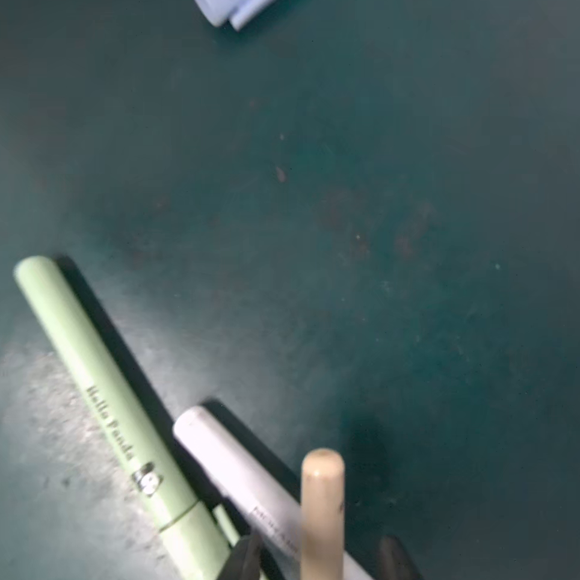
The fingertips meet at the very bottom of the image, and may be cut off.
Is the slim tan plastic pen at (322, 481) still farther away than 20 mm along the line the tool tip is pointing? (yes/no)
No
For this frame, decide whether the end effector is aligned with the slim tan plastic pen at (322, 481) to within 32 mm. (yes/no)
Yes
